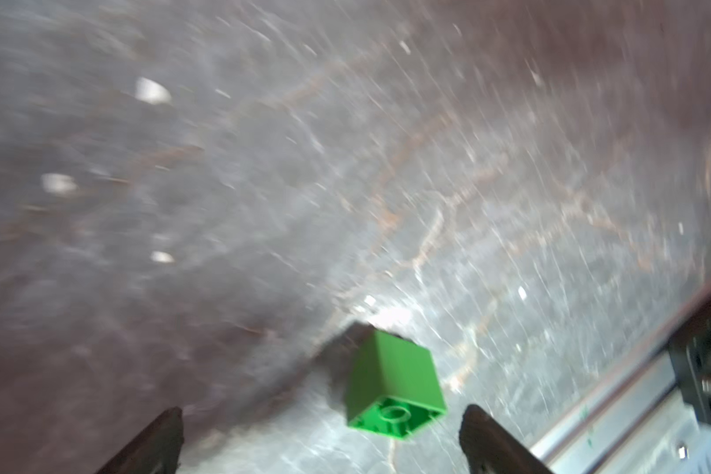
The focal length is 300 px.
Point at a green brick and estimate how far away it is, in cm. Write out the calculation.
Location: (393, 394)
Endpoints: (351, 375), (442, 397)
Apparent size = √((442 − 351)² + (397 − 375)²) = 94 px
Real size ≈ 4.0 cm
Depth = focal length × real size / apparent size = 300 × 4.0 / 94 = 12.8 cm
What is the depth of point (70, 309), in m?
0.112
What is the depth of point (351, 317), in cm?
14.6
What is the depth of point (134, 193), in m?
0.119
